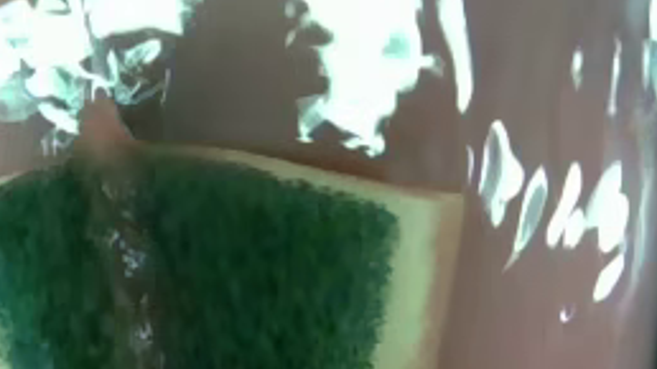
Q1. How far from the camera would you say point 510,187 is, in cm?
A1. Roughly 10.9 cm.

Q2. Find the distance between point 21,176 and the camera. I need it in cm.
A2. Depth: 9.6 cm.

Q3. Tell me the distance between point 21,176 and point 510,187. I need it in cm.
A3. 6.1 cm or so.

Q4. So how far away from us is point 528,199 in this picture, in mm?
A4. I'd say 110 mm.

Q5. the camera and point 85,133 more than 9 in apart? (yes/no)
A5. no

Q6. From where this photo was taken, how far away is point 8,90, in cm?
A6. Its depth is about 9.9 cm.

